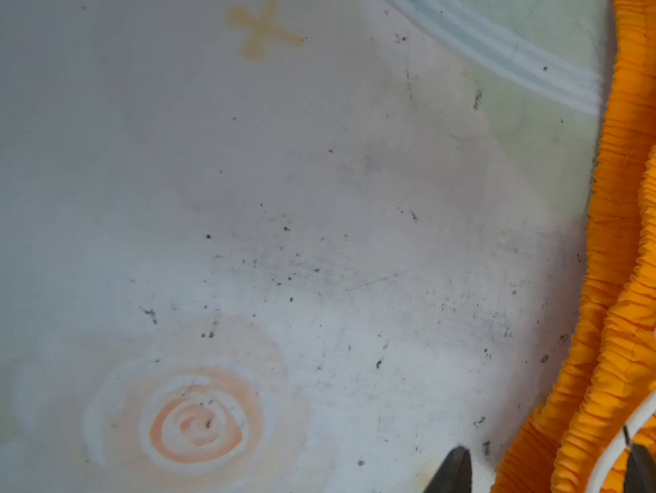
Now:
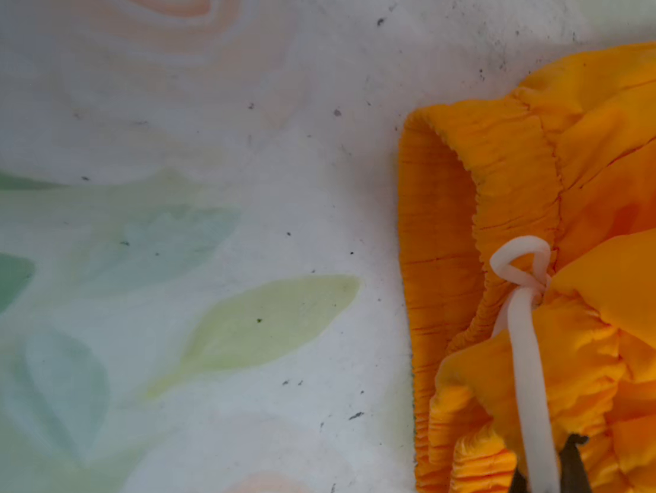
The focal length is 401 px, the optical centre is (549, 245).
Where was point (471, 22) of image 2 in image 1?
[464, 313]
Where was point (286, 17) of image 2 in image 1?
[300, 408]
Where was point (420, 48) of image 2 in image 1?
[421, 365]
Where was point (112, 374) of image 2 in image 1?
out of view
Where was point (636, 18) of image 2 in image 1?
hidden
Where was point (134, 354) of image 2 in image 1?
out of view
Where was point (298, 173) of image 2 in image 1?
out of view
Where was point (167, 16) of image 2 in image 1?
[213, 459]
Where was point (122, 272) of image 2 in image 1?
out of view
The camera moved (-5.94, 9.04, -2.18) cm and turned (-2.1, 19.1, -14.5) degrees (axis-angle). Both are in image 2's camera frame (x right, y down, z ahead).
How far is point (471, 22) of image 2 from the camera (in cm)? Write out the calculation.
In image 1: (464, 313)
Lens distortion: small, but non-square pixels can throw off triangulation
Depth by eye ≈ 16.7 cm
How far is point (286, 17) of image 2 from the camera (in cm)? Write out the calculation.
In image 1: (300, 408)
Lens distortion: small, but non-square pixels can throw off triangulation
Depth by eye ≈ 13.1 cm
